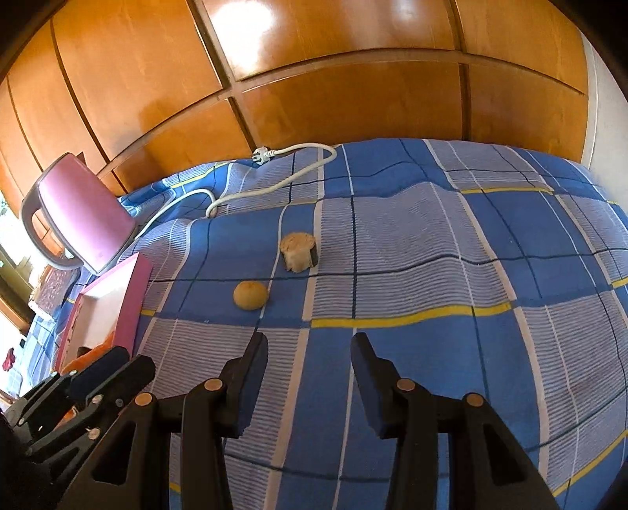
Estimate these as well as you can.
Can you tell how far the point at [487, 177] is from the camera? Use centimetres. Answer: I'd say 23.5 centimetres.
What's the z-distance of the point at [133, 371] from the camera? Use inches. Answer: Its depth is about 4.2 inches.
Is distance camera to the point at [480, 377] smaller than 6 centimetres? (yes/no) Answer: No.
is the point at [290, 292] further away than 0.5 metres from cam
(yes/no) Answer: No.
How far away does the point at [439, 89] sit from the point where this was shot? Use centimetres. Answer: About 26.3 centimetres.
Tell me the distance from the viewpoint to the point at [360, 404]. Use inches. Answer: Its depth is about 5.3 inches.
